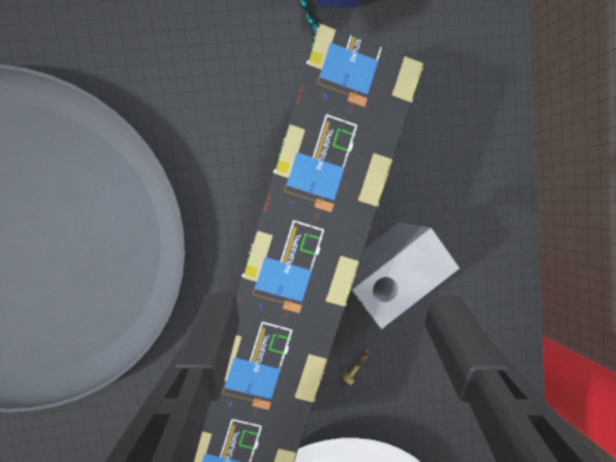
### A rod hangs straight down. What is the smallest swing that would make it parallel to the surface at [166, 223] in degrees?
70

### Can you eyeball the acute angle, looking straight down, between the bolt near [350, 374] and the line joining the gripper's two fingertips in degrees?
55

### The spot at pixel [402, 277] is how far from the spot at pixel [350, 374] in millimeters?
103

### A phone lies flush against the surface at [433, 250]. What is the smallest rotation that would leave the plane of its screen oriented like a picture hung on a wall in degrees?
90

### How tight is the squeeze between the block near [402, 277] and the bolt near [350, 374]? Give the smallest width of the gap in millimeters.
37

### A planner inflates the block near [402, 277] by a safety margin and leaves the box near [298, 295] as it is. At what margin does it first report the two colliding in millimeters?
7

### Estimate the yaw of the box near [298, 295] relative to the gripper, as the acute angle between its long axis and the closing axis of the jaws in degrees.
73

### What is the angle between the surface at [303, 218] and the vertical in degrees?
90

